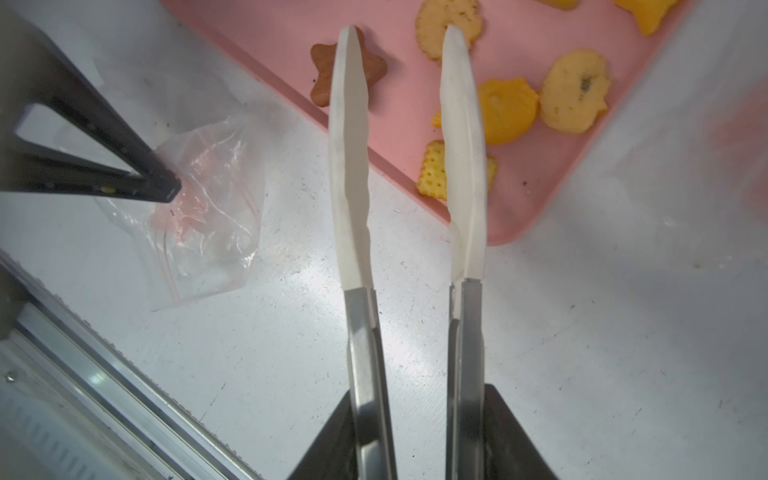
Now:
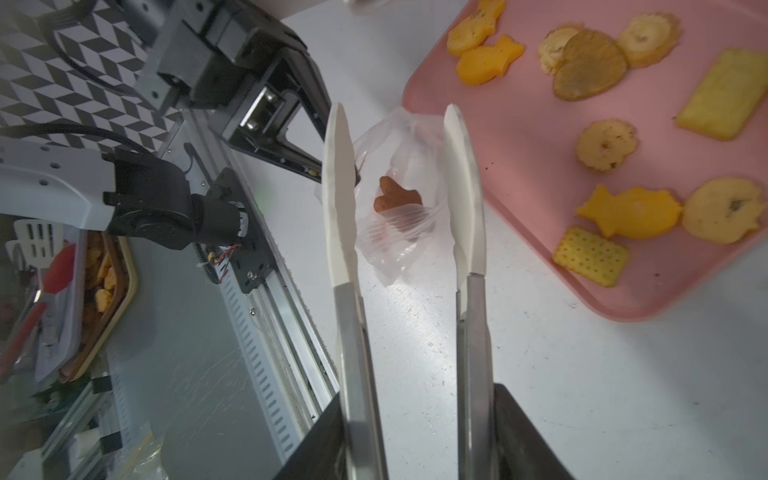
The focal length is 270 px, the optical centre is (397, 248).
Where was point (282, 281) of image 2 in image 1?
[50, 316]
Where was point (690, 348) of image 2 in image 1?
[561, 253]
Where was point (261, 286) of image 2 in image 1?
[14, 333]
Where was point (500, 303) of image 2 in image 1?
[371, 258]
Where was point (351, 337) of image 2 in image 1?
moved
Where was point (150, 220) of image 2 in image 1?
moved
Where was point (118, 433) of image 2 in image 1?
out of view
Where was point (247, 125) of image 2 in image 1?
out of view
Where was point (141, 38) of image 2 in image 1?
out of view
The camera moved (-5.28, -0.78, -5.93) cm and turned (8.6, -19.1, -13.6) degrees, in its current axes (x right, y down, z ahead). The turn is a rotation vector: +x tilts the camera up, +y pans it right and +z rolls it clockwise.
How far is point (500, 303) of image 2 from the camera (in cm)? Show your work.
Match in image 1: (371, 258)
Lens distortion: small
Corrected for the turn = (371, 258) rotated by (-8.6, 19.1, 13.6) degrees = (455, 304)
Shift in x = 455 - 500 = -45 px
Pixels from centre = 455 - 397 = 58 px
Depth = (focal length × move right - pixels from centre × move ahead) / shift = (270 × (-5.28) - 58 × (-5.93)) / (-45) = (-1425.6 - (-343.94)) / (-45) = -1081.66 / (-45) = 24.0 cm
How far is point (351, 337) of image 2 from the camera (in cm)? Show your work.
Match in image 1: it moved, so can't triangulate
Depth ≈ 7.9 cm
